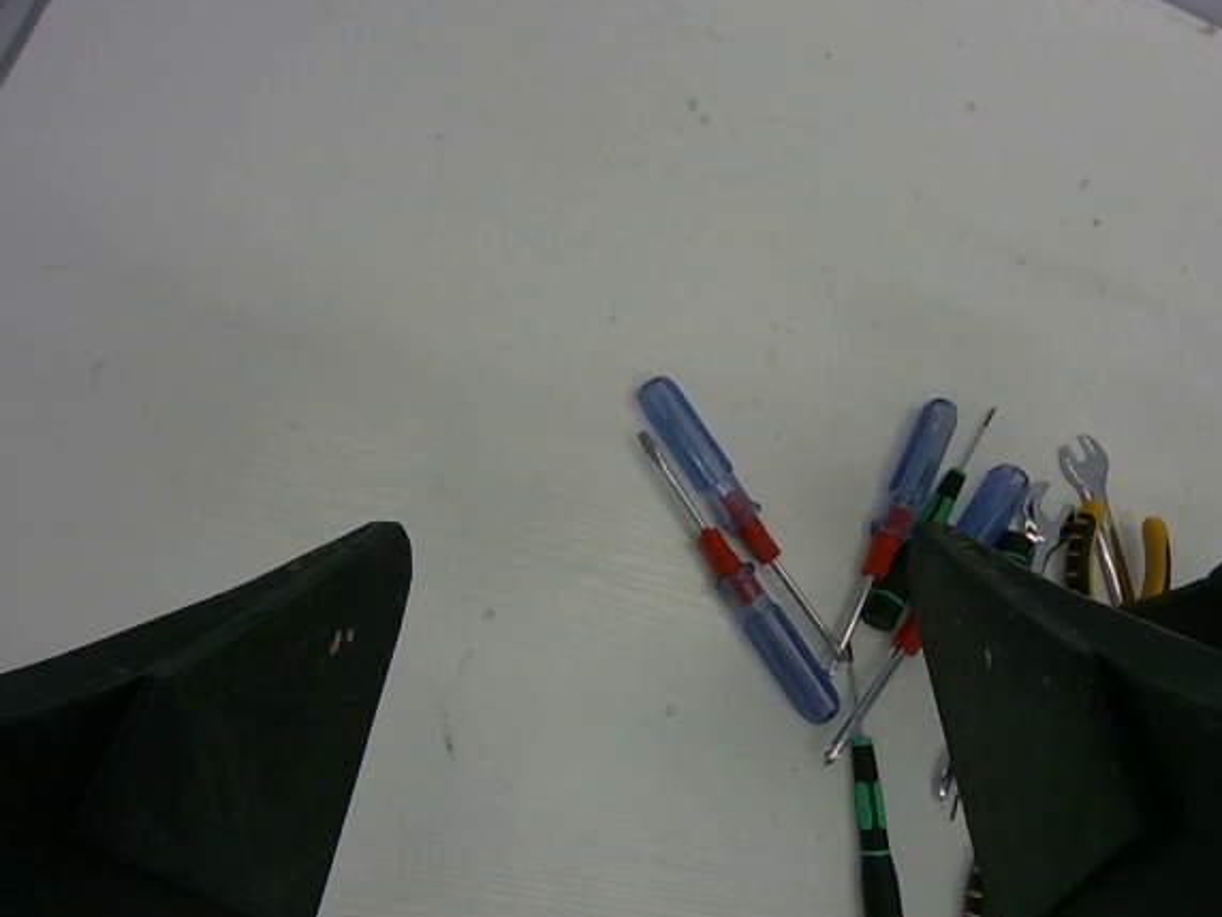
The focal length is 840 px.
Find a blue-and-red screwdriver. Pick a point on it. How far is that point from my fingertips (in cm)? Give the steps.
Where the fingertips would meet: pixel (655, 540), depth ~ 14.9 cm
Blue-and-red screwdriver: pixel (765, 627), depth ~ 38.2 cm
Ahead = object depth - fingertip depth = 38.2 - 14.9 = 23.3 cm
Right of the fingertips ~ 4.1 cm
Down from the fingertips ~ 6.6 cm
Distance = sqrt(ahead**2 + right**2 + down**2) = sqrt(23.3**2 + 4.1**2 + 6.6**2) = 24.6 cm
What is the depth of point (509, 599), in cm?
36.6
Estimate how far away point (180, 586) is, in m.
0.331
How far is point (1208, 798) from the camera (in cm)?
6.4
